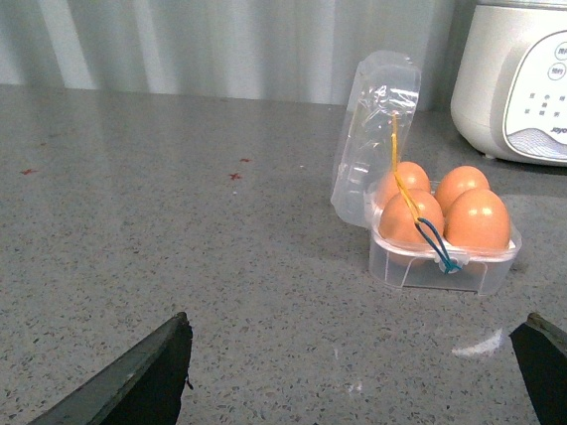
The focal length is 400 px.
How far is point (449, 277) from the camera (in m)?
0.262
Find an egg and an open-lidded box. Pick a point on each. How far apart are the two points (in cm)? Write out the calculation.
Egg: pixel (478, 217), depth ≈ 25.1 cm
Open-lidded box: pixel (398, 258), depth ≈ 25.5 cm
Difference across the image ≈ 5.6 cm
Depth difference = 25.5 − 25.1 = 0.4 cm
Total distance = √(difference across the image² + depth difference²) = √(5.6² + 0.4²) = 5.6 cm
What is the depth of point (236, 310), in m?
0.245
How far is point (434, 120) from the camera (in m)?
0.659
